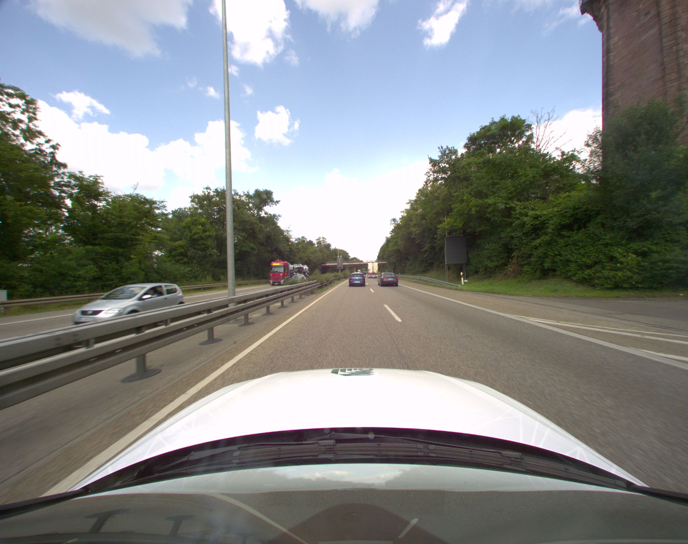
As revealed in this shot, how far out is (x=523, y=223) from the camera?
17169 millimetres

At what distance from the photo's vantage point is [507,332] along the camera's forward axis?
20.8 ft

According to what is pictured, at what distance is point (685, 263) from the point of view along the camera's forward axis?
9.40 m

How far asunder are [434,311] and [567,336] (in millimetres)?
4393

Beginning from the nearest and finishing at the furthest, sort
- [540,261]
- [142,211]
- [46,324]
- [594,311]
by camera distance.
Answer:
[594,311]
[46,324]
[540,261]
[142,211]

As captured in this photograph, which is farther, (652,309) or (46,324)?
(46,324)

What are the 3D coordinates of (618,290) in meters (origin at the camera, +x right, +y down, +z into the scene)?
(11.49, 0.87, 10.98)

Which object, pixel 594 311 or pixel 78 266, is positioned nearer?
pixel 594 311

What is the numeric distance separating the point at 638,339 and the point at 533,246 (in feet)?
44.2

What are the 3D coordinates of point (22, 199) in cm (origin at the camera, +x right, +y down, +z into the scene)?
(-2154, -463, 1697)

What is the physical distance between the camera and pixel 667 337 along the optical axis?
5.70 meters

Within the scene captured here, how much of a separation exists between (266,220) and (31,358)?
52963 millimetres

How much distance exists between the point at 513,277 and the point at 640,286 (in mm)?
8368

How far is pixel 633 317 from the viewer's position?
7811mm

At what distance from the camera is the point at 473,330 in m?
6.69

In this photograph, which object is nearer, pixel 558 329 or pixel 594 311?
pixel 558 329

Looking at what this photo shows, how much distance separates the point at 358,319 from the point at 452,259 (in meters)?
21.4

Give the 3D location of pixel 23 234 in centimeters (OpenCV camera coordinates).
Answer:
(-2031, -220, 1605)

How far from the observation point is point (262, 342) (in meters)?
5.87

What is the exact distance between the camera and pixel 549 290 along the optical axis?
13.2 meters

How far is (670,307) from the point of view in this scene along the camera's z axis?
849 cm

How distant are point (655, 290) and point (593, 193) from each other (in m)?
4.81

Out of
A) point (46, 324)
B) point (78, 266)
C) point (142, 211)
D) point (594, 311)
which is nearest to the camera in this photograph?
point (594, 311)
